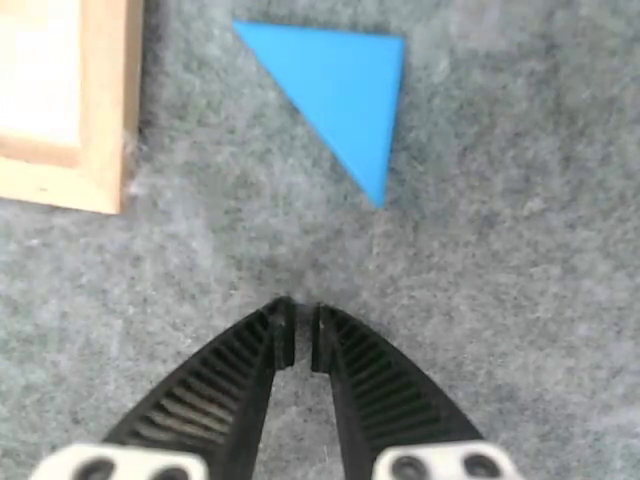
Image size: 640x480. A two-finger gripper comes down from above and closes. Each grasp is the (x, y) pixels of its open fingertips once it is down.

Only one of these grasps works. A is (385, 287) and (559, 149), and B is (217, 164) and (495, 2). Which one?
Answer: B

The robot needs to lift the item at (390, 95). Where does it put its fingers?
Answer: [[270, 153], [442, 6]]

